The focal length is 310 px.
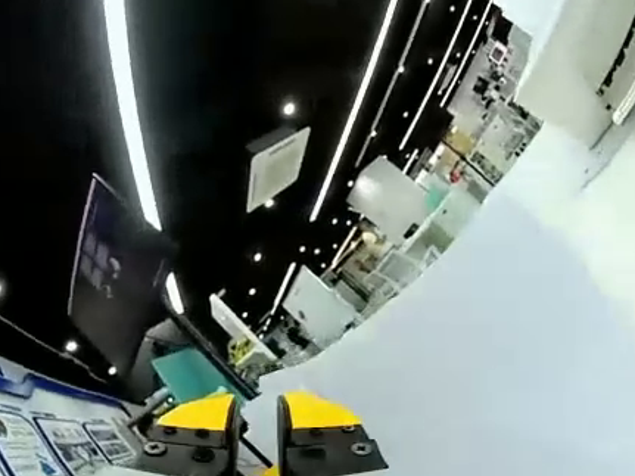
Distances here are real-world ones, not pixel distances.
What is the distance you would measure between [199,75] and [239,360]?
2.979 meters

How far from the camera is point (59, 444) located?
56.95 inches

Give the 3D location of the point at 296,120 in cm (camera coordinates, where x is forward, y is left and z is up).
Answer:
(372.2, 21.7, 148.7)

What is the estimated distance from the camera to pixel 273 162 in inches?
132.69

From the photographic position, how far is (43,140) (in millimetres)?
1451

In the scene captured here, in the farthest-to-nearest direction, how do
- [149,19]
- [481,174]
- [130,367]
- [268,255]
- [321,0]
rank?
[268,255], [481,174], [321,0], [149,19], [130,367]

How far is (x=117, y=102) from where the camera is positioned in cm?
145.6

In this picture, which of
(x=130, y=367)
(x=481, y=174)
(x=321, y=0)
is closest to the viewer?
(x=130, y=367)

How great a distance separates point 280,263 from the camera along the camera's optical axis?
17.708 feet

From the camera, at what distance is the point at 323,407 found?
0.091 metres

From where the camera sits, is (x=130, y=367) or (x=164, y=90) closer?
(x=130, y=367)

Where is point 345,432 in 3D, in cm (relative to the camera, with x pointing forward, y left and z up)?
(7.6, -1.0, -5.5)

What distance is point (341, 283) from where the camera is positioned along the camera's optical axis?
542.6cm

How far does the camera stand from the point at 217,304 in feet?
11.645

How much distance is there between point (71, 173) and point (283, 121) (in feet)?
8.171

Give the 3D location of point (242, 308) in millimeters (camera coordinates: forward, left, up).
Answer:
(5216, 1296, -1240)

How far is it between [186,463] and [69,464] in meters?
2.847

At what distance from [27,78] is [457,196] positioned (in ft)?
13.828

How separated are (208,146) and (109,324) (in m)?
2.517

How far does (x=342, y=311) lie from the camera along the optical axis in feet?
8.261

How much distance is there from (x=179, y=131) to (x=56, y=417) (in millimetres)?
3016

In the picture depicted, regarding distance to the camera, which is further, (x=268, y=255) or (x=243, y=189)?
(x=268, y=255)

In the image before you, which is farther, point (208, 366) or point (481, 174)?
point (481, 174)
